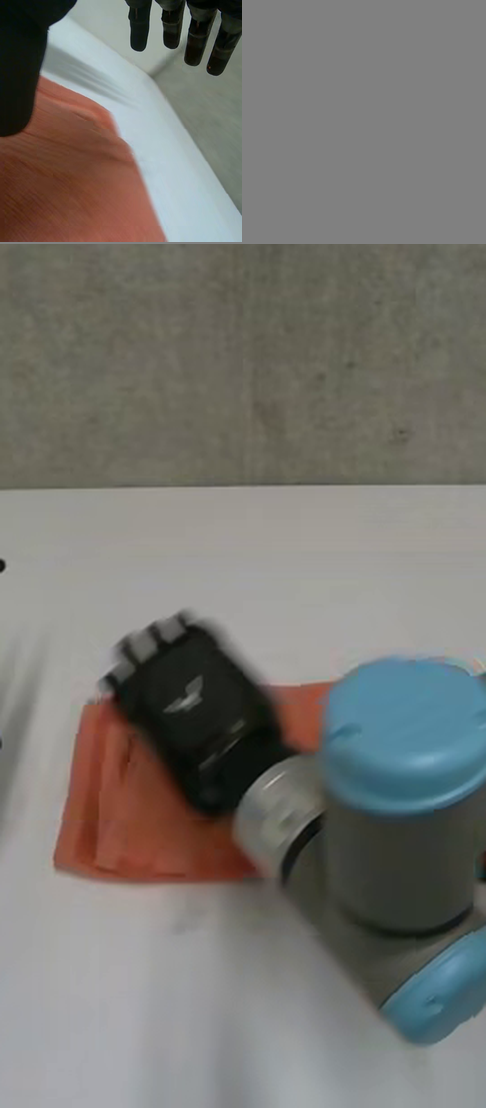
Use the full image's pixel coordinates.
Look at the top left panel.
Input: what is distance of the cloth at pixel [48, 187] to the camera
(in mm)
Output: 188 mm
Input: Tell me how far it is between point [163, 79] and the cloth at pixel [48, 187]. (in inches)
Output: 29.1 in
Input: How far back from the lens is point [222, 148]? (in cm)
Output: 60.9 cm
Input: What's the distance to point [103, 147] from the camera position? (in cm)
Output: 29.2 cm
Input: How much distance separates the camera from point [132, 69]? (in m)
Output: 0.730 m
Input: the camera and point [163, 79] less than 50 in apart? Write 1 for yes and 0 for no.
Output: 1
